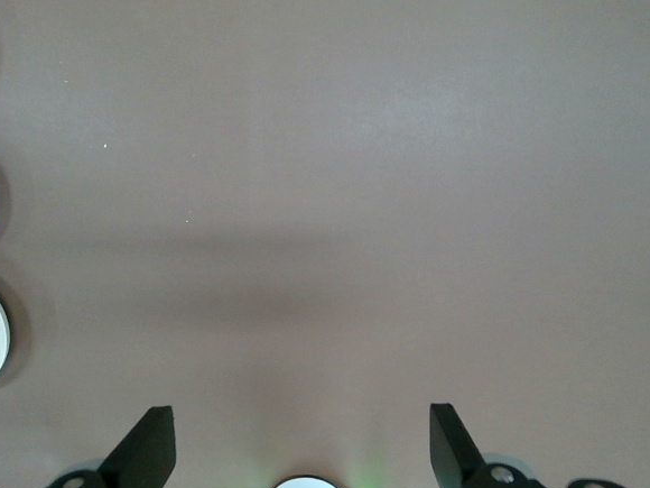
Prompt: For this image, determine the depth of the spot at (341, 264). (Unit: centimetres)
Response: It's roughly 65.6 cm from the lens.

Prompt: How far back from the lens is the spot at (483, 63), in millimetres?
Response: About 592 mm from the camera.

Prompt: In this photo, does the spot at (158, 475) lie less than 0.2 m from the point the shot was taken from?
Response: Yes

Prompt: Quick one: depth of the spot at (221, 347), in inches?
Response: Looks like 27.3 in.

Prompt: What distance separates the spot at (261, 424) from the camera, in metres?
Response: That's 0.716 m.

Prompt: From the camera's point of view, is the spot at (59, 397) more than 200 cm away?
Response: No

